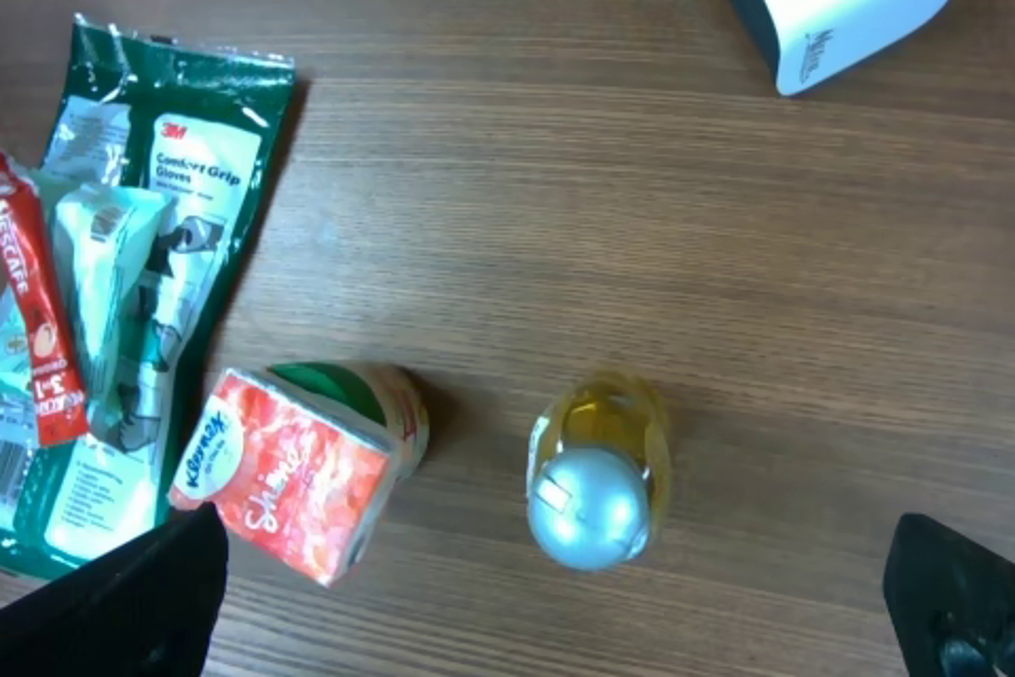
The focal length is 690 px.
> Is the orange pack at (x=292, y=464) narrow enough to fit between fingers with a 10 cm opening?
yes
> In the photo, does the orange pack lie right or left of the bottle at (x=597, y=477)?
left
